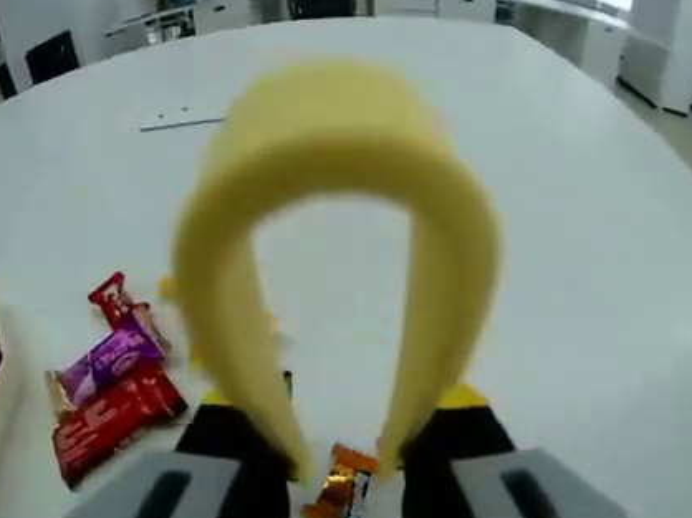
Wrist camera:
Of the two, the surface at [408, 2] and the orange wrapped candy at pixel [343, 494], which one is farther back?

surface at [408, 2]

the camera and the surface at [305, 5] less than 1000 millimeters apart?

no

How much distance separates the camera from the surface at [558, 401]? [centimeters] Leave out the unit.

14.5

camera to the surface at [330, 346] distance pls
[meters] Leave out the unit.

0.177

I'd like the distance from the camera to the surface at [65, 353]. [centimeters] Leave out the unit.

16.6

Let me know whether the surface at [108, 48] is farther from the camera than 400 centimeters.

no

